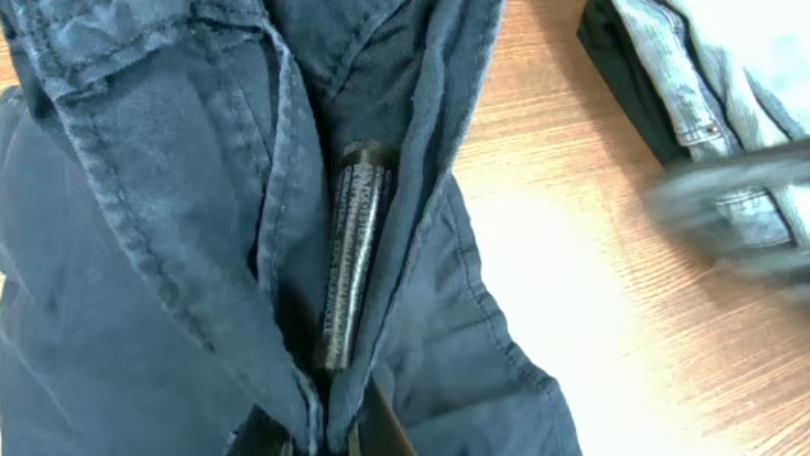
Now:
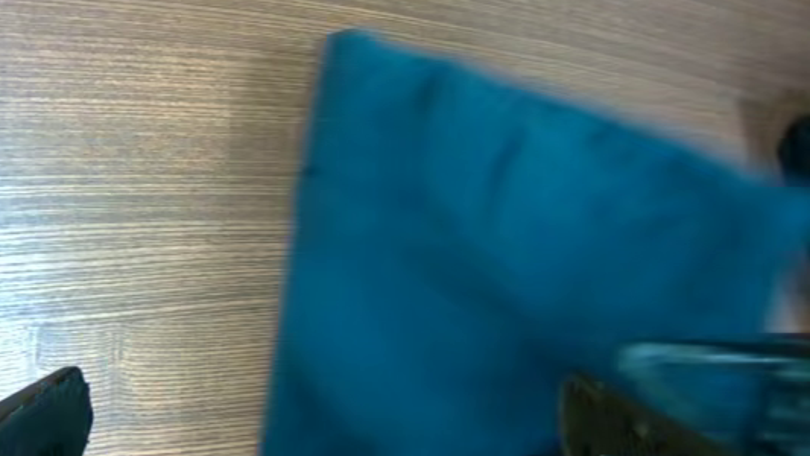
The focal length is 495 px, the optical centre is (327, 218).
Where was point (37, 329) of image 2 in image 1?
out of view
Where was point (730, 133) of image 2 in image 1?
[526, 31]
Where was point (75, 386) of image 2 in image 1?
on the gripper
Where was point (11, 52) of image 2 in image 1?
out of view
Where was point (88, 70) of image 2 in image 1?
out of view
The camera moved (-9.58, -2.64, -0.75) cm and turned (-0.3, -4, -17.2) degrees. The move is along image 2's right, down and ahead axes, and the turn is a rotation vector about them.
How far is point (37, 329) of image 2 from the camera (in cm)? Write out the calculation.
Match in image 1: out of view, so can't triangulate
Depth: about 22.9 cm
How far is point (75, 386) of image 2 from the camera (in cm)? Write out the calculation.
Match in image 1: it moves with the camera, so can't triangulate
Depth: about 9.0 cm
